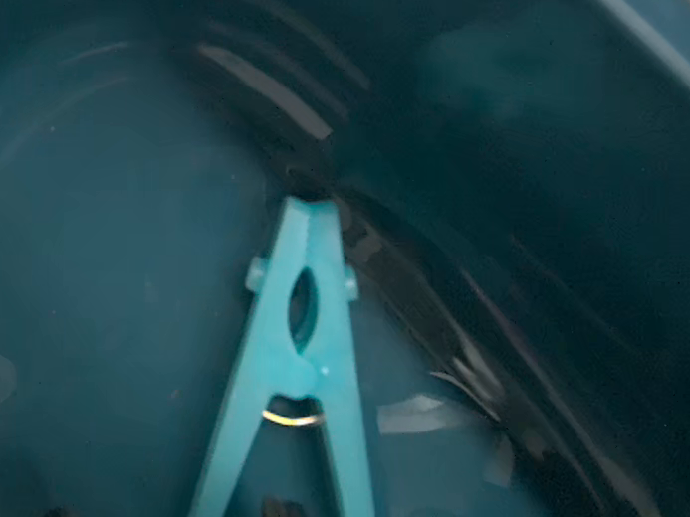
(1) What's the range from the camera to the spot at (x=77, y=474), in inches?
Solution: That's 4.1 in.
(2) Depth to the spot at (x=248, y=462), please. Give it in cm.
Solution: It's about 10.9 cm away.
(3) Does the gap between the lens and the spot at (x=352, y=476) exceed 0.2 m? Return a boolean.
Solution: false
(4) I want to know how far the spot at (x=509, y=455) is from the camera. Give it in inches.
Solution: Close to 4.6 in.
